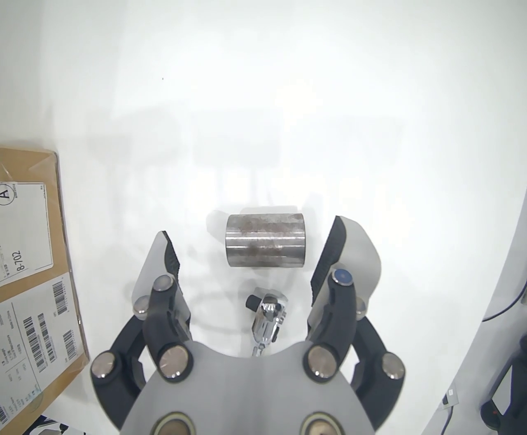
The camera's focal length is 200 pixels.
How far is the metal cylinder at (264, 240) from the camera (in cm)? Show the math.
Actual size ~ 5.0 cm
Edges: (225, 240), (305, 240)
Size in pixels = 305 - 225 = 80 px
Distance = focal length * actual size / size in pixels = 200 * 5.0 / 80 = 12.5 cm
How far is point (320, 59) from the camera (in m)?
0.13
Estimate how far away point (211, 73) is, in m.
0.14
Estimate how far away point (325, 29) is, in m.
0.12
